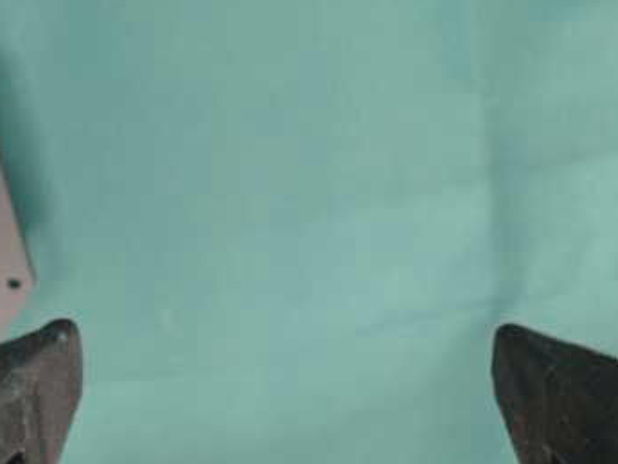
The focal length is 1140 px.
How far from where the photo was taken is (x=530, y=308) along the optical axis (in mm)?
485

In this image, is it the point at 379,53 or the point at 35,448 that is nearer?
the point at 35,448

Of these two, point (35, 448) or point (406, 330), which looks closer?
point (35, 448)

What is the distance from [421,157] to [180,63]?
3.96 inches

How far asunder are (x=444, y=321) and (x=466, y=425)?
5.5cm

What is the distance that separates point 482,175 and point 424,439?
0.12 m

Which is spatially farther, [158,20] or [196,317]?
[196,317]

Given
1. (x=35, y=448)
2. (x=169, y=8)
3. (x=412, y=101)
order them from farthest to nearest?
1. (x=412, y=101)
2. (x=169, y=8)
3. (x=35, y=448)

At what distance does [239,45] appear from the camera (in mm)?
421

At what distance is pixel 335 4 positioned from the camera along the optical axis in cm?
42.1

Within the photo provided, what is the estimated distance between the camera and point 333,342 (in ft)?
1.56

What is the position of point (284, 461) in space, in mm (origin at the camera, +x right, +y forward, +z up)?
(-11, 496, -100)

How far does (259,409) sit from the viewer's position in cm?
48.3

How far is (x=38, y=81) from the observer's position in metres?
0.41

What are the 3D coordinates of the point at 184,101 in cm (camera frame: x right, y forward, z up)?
(-4.6, 42.6, 4.8)

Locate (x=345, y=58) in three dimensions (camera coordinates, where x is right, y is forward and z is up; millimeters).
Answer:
(14, 429, 64)

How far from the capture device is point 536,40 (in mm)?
440

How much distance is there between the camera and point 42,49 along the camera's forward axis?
41.0cm

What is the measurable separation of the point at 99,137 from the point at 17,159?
0.03 m

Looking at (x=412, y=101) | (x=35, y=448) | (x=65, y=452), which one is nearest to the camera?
(x=35, y=448)

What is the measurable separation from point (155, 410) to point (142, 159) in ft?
0.36

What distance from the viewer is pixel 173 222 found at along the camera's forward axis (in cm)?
44.4
